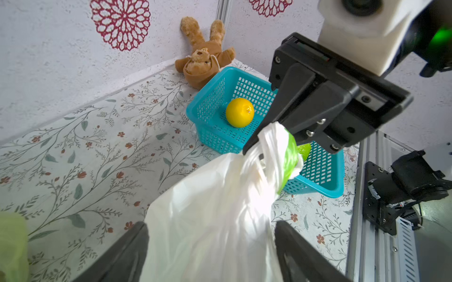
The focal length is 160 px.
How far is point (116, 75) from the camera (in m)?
0.485
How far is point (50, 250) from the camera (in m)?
0.258
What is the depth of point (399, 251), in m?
0.352
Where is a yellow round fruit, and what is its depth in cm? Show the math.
Pixel: (239, 112)
Edge pixels: (225, 113), (254, 113)
Apparent span = 254 - 225 = 29 px
Real span ≈ 8.2 cm
Distance = focal length × real span / apparent span = 160 × 8.2 / 29 = 45.2 cm
